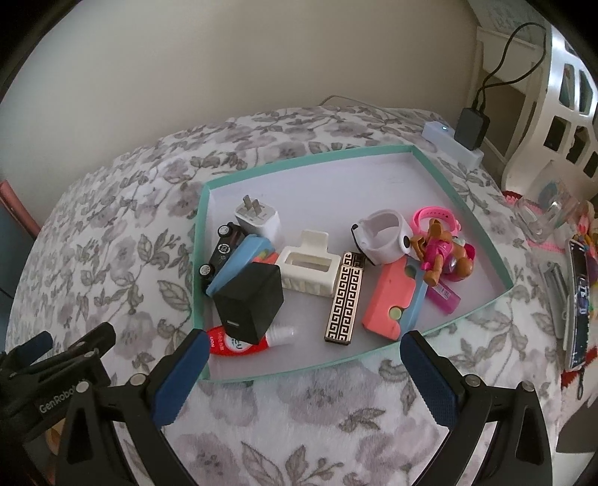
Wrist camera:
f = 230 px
Which is nearer to bumping into the bottom border of the picture: the gold-and-black patterned bar near (346, 297) or the white wall plug near (258, 219)?
a: the gold-and-black patterned bar b: the white wall plug
Answer: a
Which side edge, right or left, could the coral-and-blue case near (392, 301) reach with the shorter sideways trip?
a: left b: right
Answer: b
If the small pink stick near (445, 295) were nudged away from the picture's centre line, which way would it travel, right or left?
a: left b: right
Answer: b
